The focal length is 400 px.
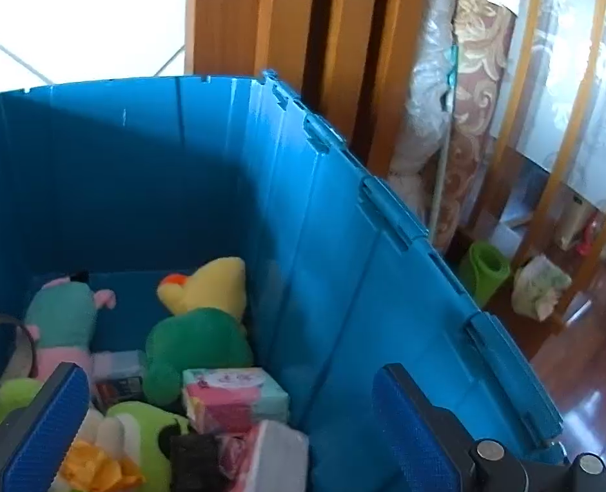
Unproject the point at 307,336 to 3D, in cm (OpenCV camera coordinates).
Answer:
(0.4, 7.1, 31.1)

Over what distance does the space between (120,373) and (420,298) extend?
0.954 feet

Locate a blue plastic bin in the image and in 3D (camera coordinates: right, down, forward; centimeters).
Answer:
(123, 152), at (-22.8, -12.3, 46.6)

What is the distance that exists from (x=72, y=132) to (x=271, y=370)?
376 mm

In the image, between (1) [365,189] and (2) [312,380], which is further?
(2) [312,380]

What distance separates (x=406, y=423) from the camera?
3.55 inches

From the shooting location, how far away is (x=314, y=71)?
0.730 meters

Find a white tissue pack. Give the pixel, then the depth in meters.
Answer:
[268, 481], 0.250 meters

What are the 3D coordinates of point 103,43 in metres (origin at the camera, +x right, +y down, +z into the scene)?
(-0.347, -0.378, 0.592)

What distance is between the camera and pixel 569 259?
7.862 feet

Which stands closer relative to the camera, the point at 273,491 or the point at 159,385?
the point at 273,491

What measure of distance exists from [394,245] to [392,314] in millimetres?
37

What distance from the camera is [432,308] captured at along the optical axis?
6.99 inches

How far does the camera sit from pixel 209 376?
13.22 inches

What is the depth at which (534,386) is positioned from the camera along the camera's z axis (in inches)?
5.04

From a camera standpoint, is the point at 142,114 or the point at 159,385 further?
the point at 142,114

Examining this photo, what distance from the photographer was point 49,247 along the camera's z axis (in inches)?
19.60

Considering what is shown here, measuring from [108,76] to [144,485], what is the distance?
685mm

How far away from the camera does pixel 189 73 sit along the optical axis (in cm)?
63.2
